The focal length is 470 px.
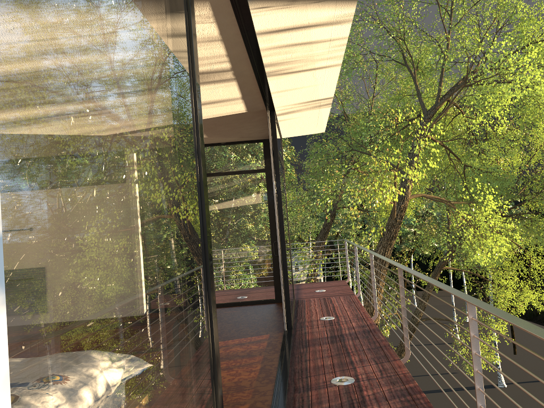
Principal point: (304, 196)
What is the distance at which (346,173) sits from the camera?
1251 centimetres

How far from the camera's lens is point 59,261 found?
427 mm

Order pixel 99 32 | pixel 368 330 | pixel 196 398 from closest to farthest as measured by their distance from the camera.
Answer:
pixel 99 32, pixel 196 398, pixel 368 330

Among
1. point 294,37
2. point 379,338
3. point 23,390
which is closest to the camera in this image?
point 23,390

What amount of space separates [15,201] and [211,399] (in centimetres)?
75

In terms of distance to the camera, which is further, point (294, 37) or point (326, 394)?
point (294, 37)

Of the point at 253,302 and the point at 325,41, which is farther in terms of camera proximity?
the point at 253,302

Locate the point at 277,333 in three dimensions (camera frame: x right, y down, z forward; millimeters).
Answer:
(-305, 1491, 5114)

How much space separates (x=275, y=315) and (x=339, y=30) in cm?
385

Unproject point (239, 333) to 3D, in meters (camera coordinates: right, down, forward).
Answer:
(-0.73, 1.53, 5.26)

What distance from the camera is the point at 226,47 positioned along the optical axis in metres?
3.30

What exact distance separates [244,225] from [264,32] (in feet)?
14.0

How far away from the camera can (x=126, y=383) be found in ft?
1.82

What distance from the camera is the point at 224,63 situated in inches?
142

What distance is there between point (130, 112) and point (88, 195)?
0.61 ft

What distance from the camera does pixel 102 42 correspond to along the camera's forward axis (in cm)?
57

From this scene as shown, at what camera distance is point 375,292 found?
18.2 feet

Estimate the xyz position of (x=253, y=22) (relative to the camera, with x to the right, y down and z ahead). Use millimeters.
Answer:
(-330, -1120, 3006)

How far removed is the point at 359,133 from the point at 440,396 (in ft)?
73.0

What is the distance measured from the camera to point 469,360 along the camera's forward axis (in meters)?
14.4

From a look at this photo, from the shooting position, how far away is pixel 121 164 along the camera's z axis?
596mm

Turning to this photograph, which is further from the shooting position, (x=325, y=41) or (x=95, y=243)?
(x=325, y=41)

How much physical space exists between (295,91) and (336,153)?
6924mm
